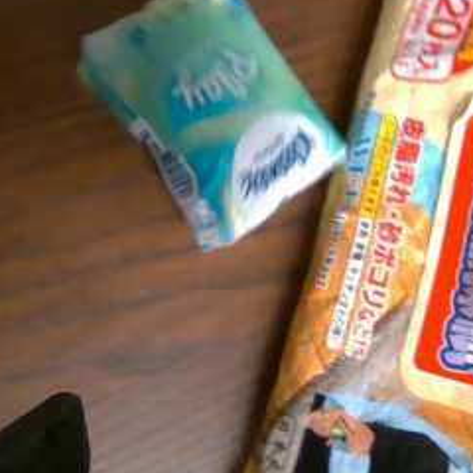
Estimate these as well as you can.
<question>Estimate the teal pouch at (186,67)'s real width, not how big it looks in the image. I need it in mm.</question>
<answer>49 millimeters</answer>
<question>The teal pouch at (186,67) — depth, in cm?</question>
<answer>18 centimeters</answer>
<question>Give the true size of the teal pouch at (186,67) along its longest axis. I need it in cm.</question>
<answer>7 centimeters</answer>
